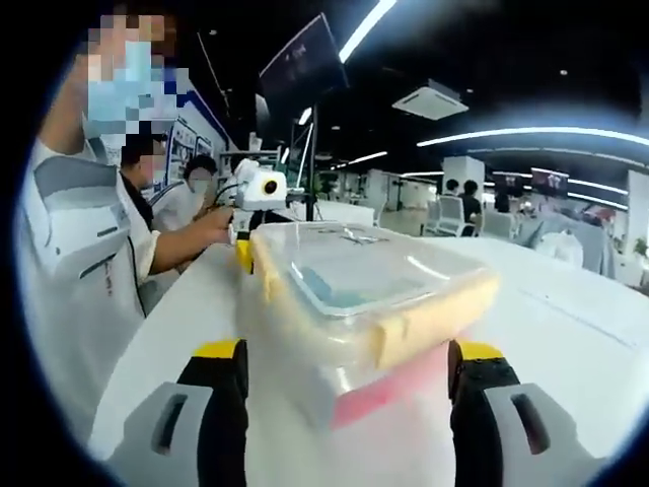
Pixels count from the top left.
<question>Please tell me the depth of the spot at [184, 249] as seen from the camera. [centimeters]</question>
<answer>Its depth is about 31.9cm.</answer>
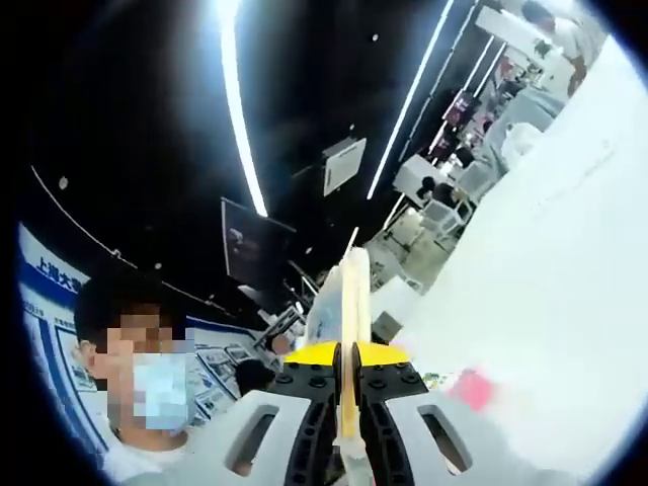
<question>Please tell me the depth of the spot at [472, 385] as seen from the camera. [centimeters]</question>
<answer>Its depth is about 12.5cm.</answer>
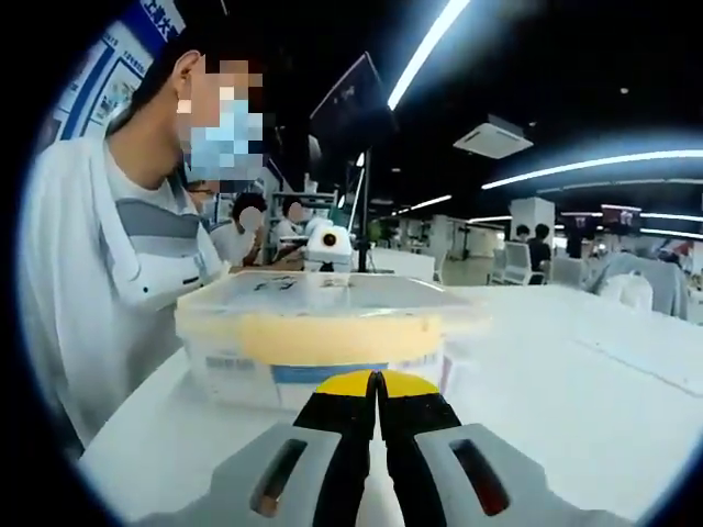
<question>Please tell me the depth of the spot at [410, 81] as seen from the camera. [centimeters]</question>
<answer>Its depth is about 179.6cm.</answer>
